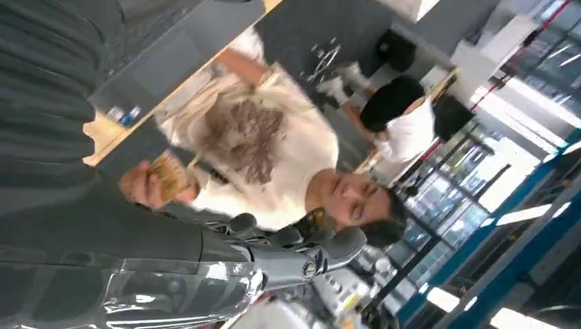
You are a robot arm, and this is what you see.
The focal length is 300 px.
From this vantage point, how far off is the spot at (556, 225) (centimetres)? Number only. 270.9
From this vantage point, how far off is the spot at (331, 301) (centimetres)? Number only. 161.8
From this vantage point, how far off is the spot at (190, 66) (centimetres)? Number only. 55.0
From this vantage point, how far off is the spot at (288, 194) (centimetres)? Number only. 90.7
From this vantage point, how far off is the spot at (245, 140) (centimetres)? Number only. 92.0
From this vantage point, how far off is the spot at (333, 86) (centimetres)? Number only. 227.2
